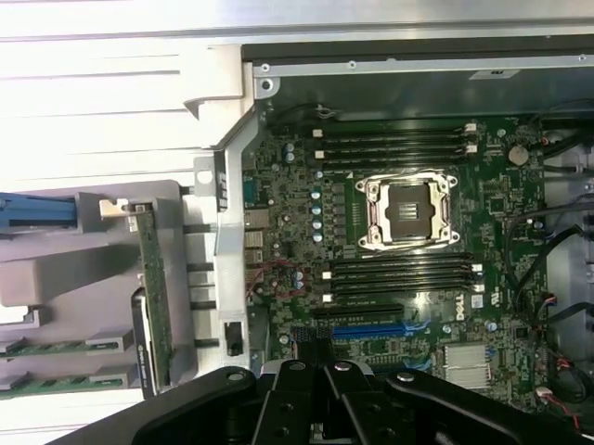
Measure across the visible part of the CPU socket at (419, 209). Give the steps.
True span ≈ 8.3 cm
Opposite edges: (367, 212), (449, 208)
Apparent span = √((449 − 367)² + (212 − 208)²) = 82 px
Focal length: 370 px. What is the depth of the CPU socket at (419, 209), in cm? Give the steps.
Distance from the camera = focal length × true span ÷ apparent span = 370 × 8.3 ÷ 82 = 37.5 cm
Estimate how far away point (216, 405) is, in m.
0.091
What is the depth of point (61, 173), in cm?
36.9
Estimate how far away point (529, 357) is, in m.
0.376
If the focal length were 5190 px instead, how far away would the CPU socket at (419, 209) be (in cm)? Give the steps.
Distance from the camera = focal length × true span ÷ apparent span = 5190 × 8.3 ÷ 82 = 525.3 cm
